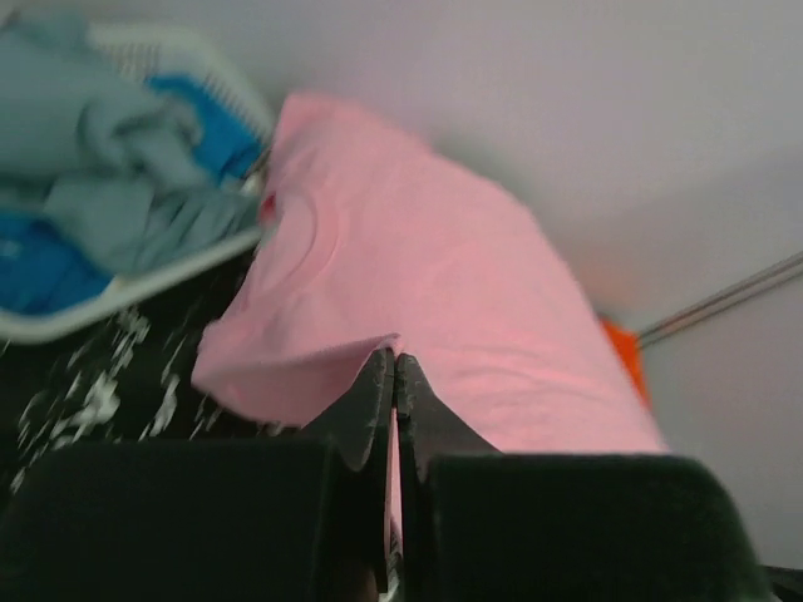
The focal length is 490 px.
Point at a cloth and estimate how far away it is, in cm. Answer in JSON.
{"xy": [95, 151], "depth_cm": 36.2}
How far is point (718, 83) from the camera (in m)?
0.590
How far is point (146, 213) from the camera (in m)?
0.409
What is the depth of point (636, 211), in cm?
76.7
